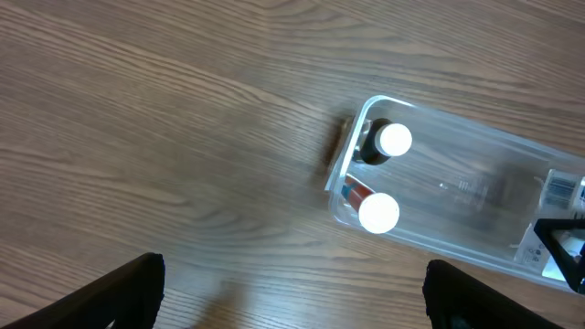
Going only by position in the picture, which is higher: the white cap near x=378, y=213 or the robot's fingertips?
the white cap near x=378, y=213
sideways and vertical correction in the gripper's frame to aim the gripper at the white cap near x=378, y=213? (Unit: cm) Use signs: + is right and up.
7.1, -7.2
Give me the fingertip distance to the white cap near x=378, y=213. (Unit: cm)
16.7
